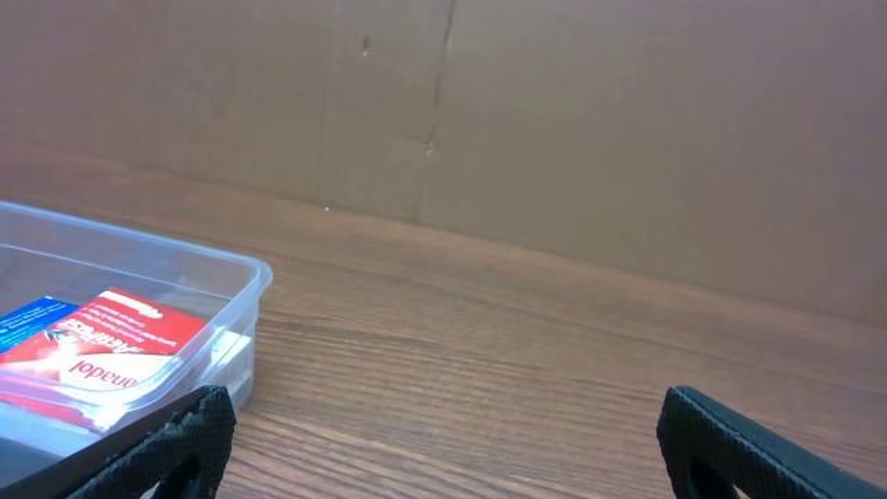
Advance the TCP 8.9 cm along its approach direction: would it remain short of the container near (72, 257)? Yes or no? Yes.
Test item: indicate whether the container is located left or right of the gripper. Left.
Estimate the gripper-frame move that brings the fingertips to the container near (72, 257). 26.6 cm to the left; 6.8 cm down; 21.5 cm forward.
